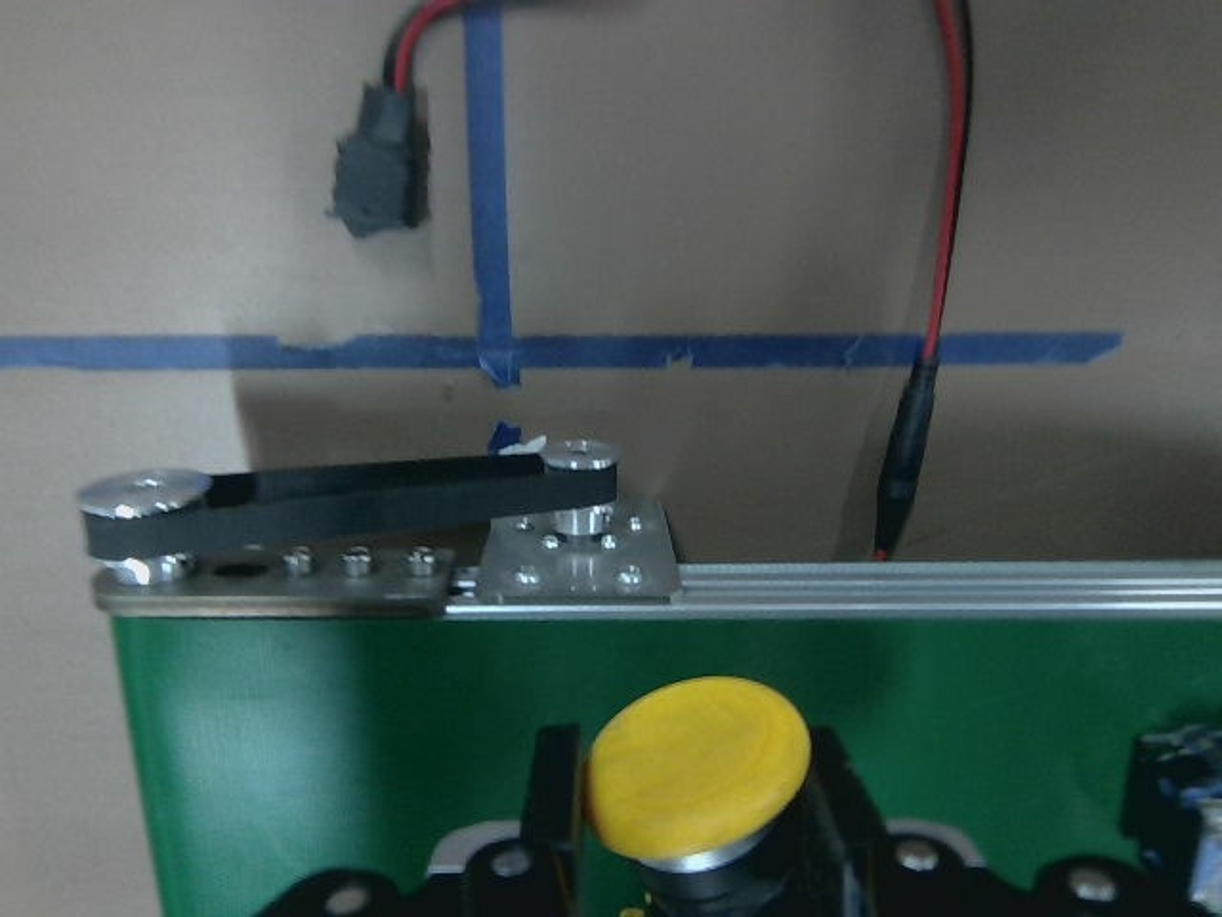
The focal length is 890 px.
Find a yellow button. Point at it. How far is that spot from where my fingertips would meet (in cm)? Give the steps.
Where the fingertips would meet: at (685, 779), depth ≈ 16.0 cm
Yellow button: at (701, 763), depth ≈ 13.8 cm
Forward = object depth - fingertip depth = 13.8 - 16.0 = -2.2 cm
Right of the fingertips ≈ 0.1 cm
Down from the fingertips ≈ -1.1 cm
Straight-line distance = sqrt(forward^2 + right^2 + down^2) = sqrt((-2.2)^2 + 0.1^2 + (-1.1)^2) = 2.5 cm
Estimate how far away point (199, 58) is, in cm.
23.0
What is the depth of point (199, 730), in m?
0.21
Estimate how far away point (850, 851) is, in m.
0.12
